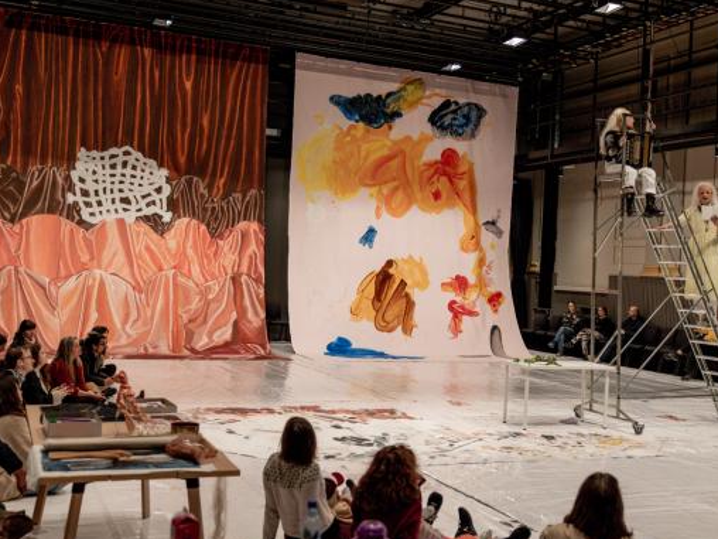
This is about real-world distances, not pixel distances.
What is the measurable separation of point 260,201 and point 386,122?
91.7 inches

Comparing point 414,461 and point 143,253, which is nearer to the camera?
point 414,461

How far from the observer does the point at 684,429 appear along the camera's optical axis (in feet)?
26.4

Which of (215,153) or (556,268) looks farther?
(556,268)

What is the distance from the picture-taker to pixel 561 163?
47.1ft

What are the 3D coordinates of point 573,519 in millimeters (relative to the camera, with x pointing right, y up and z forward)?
(702, -820, 3009)

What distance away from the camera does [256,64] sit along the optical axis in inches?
515

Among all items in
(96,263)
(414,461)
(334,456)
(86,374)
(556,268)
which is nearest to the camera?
(414,461)

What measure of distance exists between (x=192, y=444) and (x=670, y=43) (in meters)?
12.3

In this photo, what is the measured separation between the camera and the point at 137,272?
12301 mm

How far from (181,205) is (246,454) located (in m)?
6.93

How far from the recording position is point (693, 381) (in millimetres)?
12016

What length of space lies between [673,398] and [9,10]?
938cm

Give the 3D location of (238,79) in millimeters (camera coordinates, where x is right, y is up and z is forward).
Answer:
(-1705, 2673, 13000)

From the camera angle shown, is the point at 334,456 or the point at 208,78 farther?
the point at 208,78

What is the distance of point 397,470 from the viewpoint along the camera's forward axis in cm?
331

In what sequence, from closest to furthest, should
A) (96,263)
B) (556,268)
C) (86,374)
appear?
(86,374) < (96,263) < (556,268)

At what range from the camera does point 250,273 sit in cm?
1294

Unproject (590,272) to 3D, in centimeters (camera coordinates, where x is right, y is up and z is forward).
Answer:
(395, -5, 1564)

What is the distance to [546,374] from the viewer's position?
39.5ft

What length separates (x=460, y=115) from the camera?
14330 mm

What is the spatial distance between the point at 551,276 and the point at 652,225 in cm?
262

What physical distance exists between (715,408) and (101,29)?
29.3 feet
